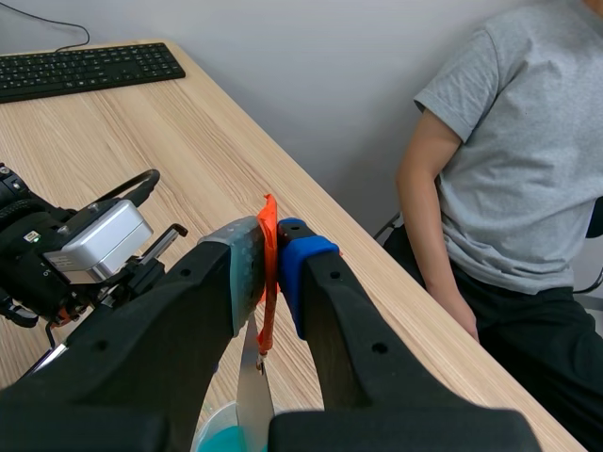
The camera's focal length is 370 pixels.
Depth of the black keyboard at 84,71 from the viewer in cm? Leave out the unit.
66.2

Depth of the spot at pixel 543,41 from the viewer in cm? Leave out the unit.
65.7

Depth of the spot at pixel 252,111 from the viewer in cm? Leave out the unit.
94.2

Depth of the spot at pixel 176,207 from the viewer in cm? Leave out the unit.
52.9

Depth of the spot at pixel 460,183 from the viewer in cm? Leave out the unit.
78.1

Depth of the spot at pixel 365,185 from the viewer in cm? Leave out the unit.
110.7

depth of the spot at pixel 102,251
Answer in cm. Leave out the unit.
19.1

